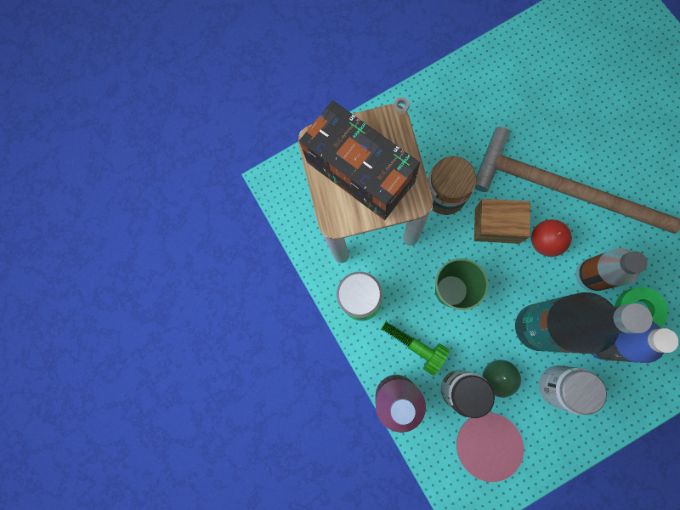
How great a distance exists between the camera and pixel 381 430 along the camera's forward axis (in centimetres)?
150.1

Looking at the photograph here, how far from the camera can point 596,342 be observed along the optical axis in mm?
578

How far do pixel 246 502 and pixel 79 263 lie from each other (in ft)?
3.117

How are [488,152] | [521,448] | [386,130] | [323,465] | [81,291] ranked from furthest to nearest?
[81,291], [323,465], [488,152], [521,448], [386,130]

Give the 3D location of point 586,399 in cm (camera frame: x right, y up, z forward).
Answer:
(33.9, -19.9, 67.6)

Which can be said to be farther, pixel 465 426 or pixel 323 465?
pixel 323 465

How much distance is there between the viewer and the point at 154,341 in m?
1.597

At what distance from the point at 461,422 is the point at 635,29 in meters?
0.746

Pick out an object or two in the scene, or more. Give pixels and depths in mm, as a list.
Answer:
- ball (502, 377): 730 mm
- jar (573, 389): 679 mm

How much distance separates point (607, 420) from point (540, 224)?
319 mm

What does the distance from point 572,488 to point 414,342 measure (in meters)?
1.027

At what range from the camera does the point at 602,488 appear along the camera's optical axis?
1.431 meters

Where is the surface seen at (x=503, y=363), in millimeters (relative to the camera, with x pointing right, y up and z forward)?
(247, -164, 745)

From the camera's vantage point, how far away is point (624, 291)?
794 millimetres

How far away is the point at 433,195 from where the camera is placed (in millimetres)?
768

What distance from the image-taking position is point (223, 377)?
1561 millimetres

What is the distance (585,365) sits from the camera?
2.555 ft

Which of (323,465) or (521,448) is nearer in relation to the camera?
(521,448)
